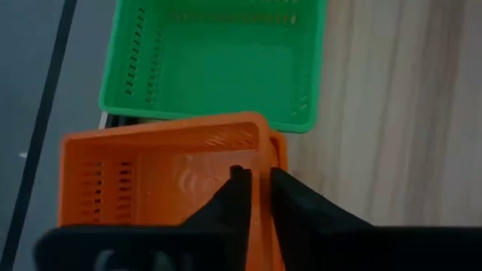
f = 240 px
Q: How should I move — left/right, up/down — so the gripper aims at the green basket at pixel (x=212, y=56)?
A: left by 39 mm / up by 49 mm
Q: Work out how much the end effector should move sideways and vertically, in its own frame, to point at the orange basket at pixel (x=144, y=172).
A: left by 76 mm / down by 22 mm
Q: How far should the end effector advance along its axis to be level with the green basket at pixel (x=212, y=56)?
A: 138 mm
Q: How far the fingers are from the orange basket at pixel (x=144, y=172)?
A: 93 mm
